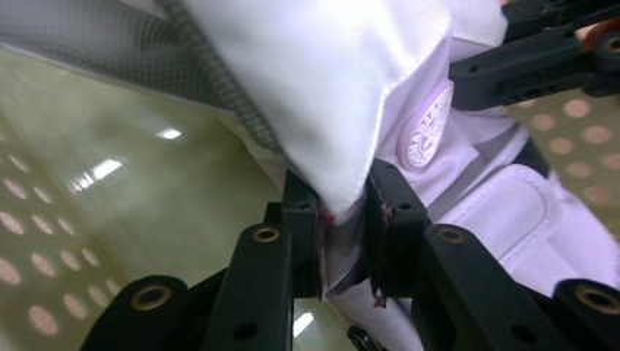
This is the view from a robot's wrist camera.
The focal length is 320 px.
Find the distance between point (540, 46) and the camera. [inches]
3.9in
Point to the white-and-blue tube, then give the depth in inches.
Not found
Where in the image do you see a round embossed badge, and how far from the camera (in inches)?
(426, 132), 4.1in
